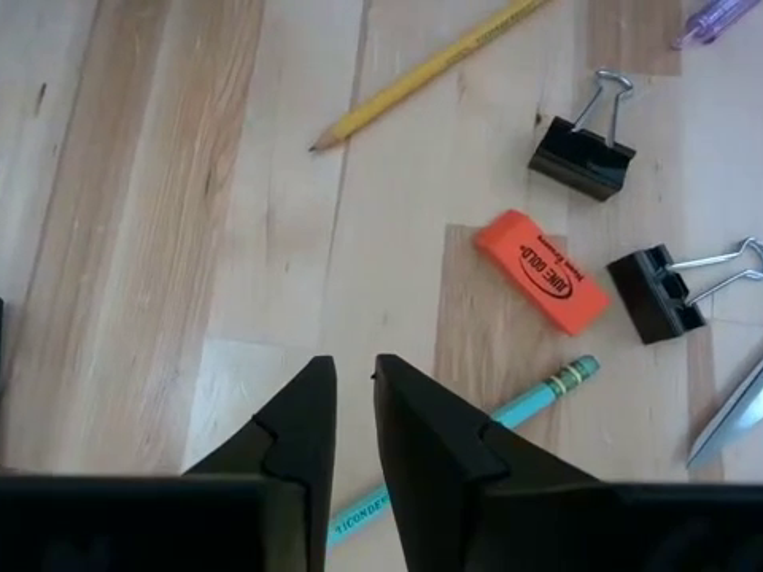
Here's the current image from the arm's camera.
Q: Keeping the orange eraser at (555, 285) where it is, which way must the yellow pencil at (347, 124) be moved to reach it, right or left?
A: Right
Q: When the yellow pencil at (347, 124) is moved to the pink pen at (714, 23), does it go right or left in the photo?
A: Right
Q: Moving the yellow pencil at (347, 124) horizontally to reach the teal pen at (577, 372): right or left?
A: Right
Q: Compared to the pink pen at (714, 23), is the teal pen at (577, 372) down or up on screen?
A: Down
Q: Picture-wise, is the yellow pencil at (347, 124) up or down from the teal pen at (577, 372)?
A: Up
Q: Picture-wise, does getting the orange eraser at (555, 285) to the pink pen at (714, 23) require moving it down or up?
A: Up
